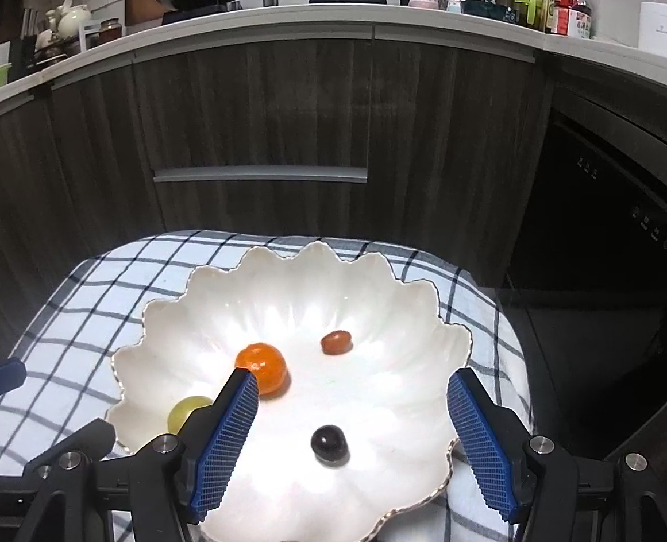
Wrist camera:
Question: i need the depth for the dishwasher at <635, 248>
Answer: About 368 mm

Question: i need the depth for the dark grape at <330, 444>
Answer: About 233 mm

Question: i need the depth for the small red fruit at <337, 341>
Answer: About 322 mm

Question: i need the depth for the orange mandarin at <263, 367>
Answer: About 276 mm

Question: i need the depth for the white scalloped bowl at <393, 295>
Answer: About 326 mm

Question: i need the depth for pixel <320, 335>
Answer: About 345 mm

